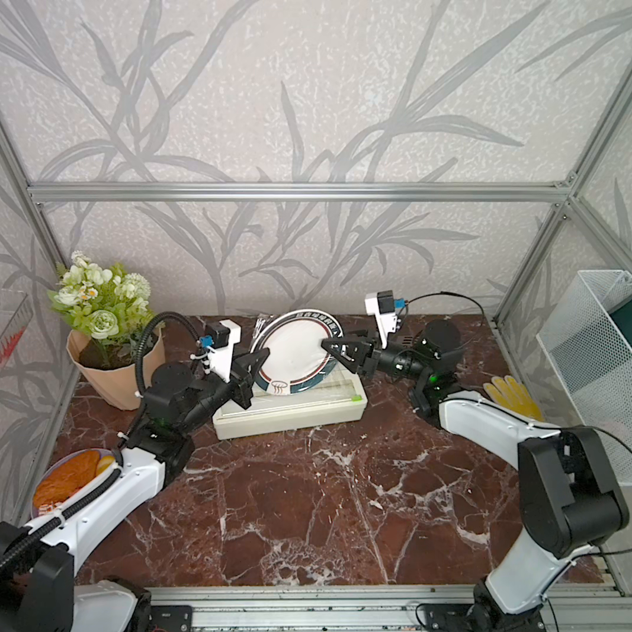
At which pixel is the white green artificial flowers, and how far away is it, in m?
(103, 303), 0.869 m
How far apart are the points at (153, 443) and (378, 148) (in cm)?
74.7
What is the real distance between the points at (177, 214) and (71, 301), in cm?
34.0
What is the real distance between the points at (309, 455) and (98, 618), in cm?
52.0
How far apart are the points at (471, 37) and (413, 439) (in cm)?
78.3
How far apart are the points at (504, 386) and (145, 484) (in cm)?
91.1
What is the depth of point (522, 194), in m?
0.958
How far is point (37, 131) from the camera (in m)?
0.878
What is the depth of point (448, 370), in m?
0.701
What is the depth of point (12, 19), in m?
0.738
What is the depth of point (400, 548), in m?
0.842
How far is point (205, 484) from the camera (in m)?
0.923
